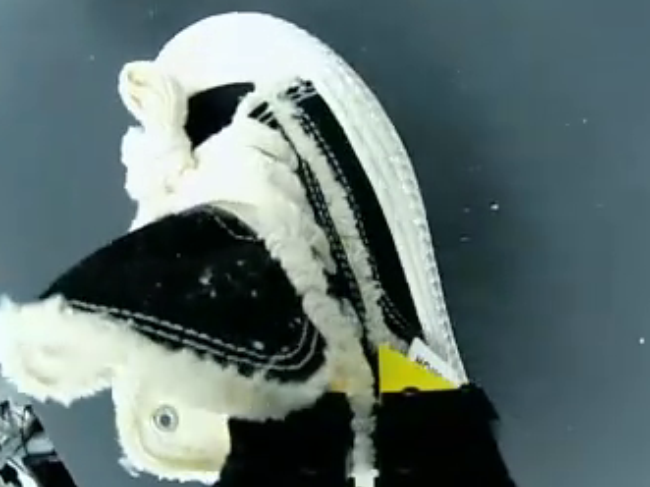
Camera-to-spot at pixel [607, 40] range? (Unit: cm)
=> 17.1
Give me the range from the camera to the spot at pixel [356, 0]. (Unit: cm)
=> 18.9
How far is the spot at pixel [136, 484] from where the picture was taken? (Unit: cm)
=> 23.8
How far is the spot at pixel [148, 6] from where the picture was taken? (Unit: cm)
=> 20.7
How far back from the lens is the spot at pixel [405, 59]? (Unit: cm)
=> 18.9
is the camera less than 34cm away from the spot at pixel [175, 32]
True or false?
=> True.
